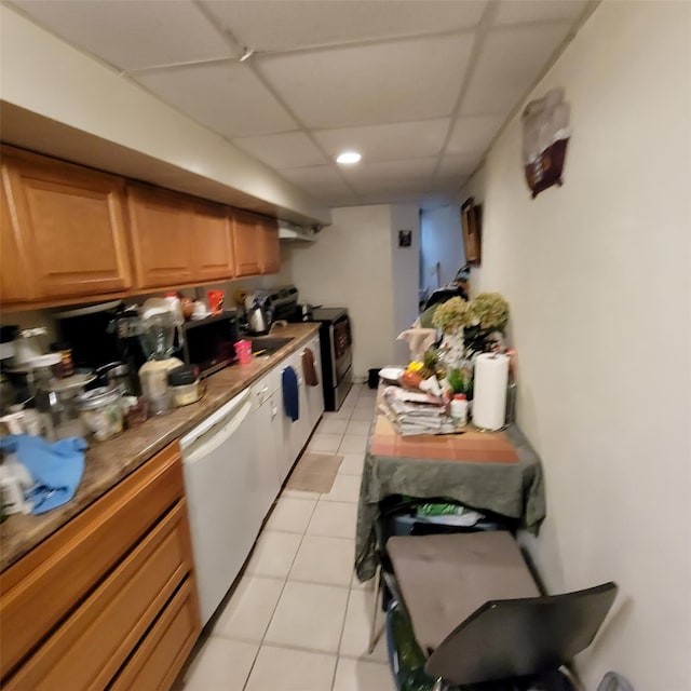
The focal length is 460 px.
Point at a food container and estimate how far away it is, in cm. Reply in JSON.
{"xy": [102, 411], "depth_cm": 140.2}
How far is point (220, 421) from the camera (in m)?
1.70
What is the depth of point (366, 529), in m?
1.55
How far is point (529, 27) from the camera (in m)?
1.15
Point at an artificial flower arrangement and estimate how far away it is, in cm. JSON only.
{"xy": [469, 335], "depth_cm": 185.6}
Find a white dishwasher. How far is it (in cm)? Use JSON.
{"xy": [221, 498], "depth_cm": 167.5}
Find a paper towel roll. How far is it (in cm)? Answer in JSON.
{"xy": [490, 391], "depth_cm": 166.0}
